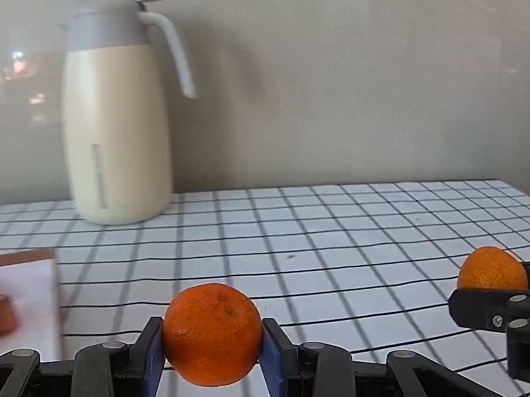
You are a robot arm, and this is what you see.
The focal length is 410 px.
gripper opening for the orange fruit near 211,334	3.3 cm
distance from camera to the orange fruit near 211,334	12.9 cm
